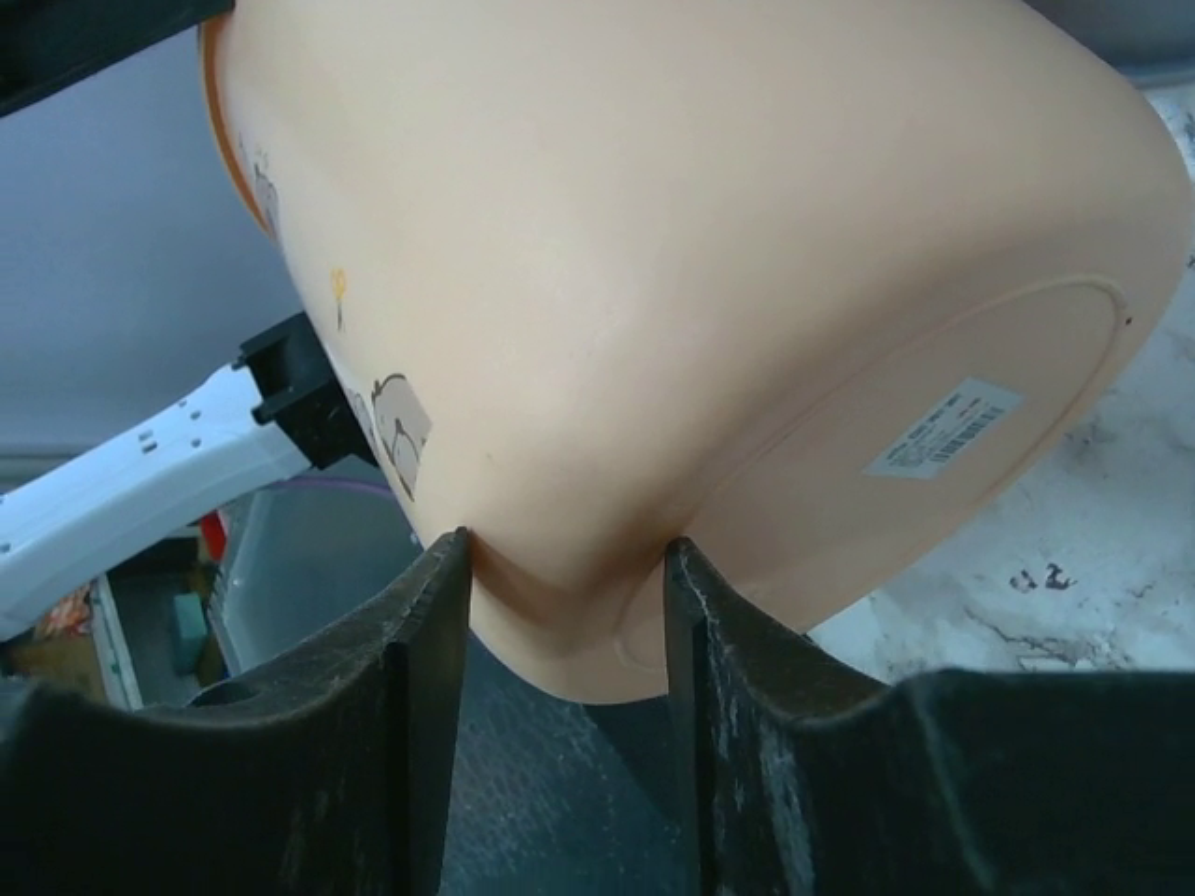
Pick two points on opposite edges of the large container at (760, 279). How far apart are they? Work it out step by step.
Real size ≈ 19.4 cm
Edge pixels: (329, 350), (1134, 350)
Apparent size = 1134 − 329 = 805 px
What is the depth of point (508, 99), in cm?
13.7
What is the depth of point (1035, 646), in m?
0.276
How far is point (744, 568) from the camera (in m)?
0.165
